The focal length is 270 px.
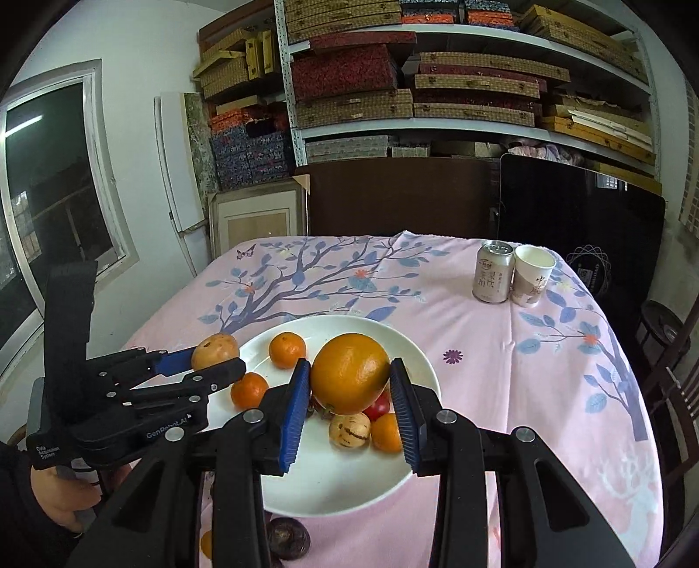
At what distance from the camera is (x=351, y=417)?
0.741 ft

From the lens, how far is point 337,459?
8.90 inches

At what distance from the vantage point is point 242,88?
1.101 m

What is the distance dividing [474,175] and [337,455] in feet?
3.685

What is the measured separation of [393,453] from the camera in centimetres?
22.0

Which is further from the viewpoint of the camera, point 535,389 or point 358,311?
point 358,311

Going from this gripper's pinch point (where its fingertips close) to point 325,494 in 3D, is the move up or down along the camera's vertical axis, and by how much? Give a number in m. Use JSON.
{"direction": "down", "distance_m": 0.139}

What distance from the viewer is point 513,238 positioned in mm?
957

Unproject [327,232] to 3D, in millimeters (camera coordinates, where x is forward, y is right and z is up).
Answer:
(1278, -116, 316)

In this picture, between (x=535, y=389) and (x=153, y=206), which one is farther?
(x=153, y=206)

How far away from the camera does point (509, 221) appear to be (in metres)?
0.931

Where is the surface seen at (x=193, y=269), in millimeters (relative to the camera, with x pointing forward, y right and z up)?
(1405, -943, 171)

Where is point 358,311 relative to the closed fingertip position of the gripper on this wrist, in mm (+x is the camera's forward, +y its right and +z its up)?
(299, 11, 15)

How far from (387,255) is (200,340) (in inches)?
15.76

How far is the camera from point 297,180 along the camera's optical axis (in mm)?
1172

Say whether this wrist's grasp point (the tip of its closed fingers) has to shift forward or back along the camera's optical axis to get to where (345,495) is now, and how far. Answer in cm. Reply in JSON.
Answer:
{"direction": "forward", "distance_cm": 5.9}

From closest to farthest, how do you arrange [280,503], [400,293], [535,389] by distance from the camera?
[280,503], [535,389], [400,293]

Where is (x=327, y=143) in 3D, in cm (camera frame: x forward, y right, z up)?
(112.6, -11.2, 73.0)

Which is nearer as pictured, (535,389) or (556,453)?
(556,453)

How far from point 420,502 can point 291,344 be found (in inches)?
8.87

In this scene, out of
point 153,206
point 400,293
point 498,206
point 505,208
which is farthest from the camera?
point 153,206

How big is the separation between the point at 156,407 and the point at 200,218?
1599mm

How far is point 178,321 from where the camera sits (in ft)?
1.455

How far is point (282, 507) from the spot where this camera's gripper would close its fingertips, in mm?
153

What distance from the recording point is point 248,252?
0.685 m

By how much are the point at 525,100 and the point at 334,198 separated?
1023mm

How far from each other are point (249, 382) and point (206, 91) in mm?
1689
